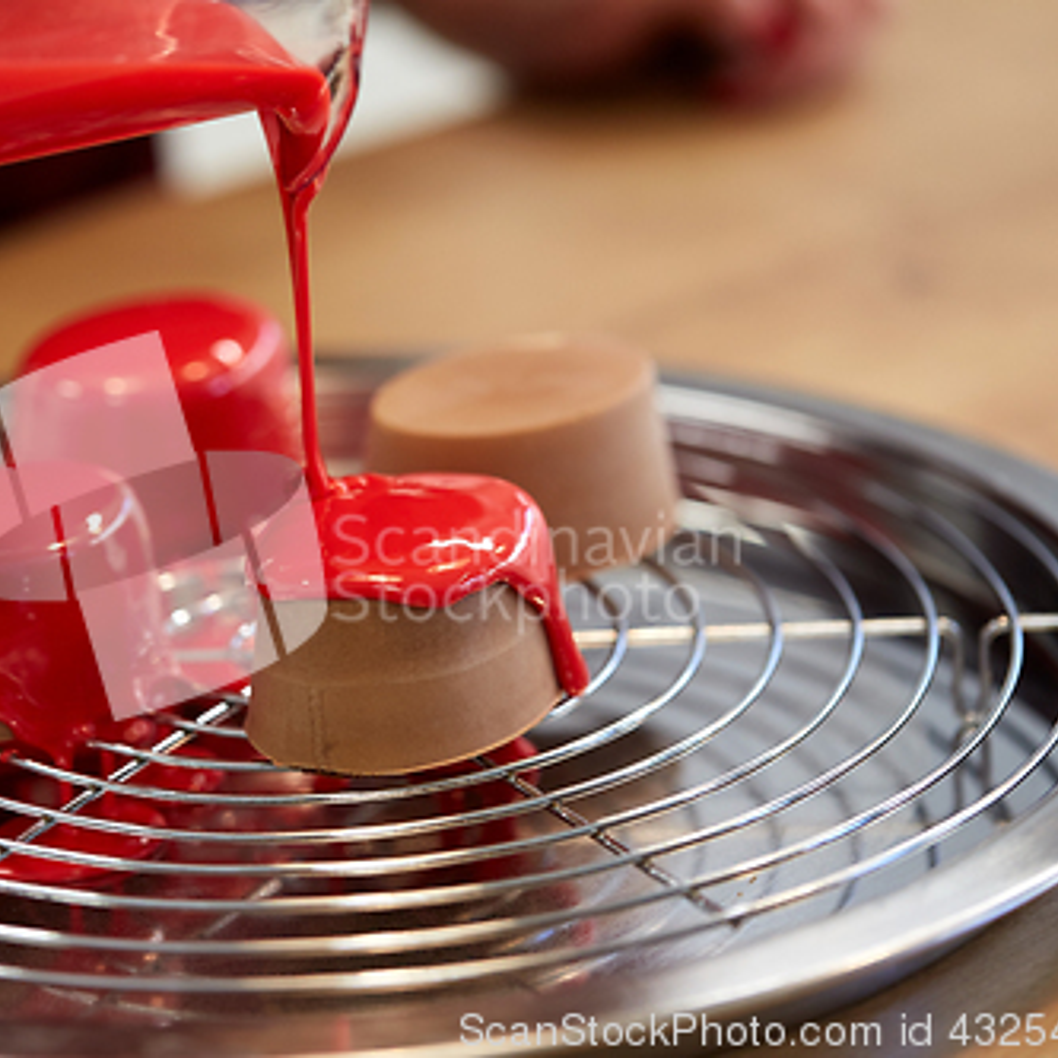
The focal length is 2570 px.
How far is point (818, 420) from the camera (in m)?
0.728
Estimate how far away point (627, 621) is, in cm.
65.8
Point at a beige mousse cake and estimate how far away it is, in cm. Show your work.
Location: (405, 687)
Edges: (249, 719), (551, 659)
Size in the image = √((551 - 249)² + (719 - 659)²) = 308 px
Actual size ≈ 6.8 cm
Distance from the camera = focal length · actual size / size in the image = 2570 · 6.8 / 308 = 56.7 cm
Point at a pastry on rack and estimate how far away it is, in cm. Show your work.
Location: (417, 630)
Edges: (274, 760), (541, 516)
Size in the image = √((541 - 274)² + (760 - 516)²) = 362 px
Actual size ≈ 8.1 cm
Distance from the camera = focal length · actual size / size in the image = 2570 · 8.1 / 362 = 57.5 cm
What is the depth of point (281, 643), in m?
0.575
